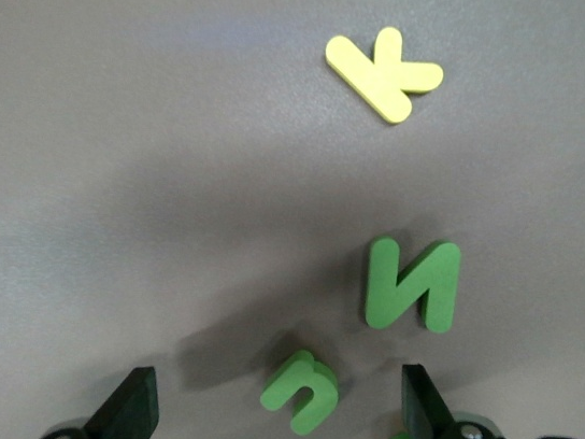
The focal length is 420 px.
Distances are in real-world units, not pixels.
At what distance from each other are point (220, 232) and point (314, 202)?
3.4cm

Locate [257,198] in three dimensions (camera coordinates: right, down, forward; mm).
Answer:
(-12, -7, 144)

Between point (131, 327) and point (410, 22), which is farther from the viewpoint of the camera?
point (131, 327)

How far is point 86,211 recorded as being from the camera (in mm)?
149

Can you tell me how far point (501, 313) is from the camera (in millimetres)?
145

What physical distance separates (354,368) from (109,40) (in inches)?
5.58

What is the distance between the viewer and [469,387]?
5.92 inches

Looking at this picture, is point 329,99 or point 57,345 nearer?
point 329,99

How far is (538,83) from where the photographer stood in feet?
0.431

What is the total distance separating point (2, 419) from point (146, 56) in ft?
0.490

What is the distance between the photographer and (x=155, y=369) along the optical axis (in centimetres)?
15.7

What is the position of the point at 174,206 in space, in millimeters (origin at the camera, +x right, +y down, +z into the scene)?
(-41, -5, 146)

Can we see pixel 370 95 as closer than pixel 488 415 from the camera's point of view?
Yes

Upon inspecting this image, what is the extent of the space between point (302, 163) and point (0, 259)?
11.6 cm

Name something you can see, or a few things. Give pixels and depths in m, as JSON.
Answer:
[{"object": "green U-shaped letter", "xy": [325, 393], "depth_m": 0.148}]

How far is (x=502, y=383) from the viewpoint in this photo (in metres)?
0.149

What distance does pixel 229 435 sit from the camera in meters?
0.160

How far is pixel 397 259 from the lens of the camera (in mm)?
137
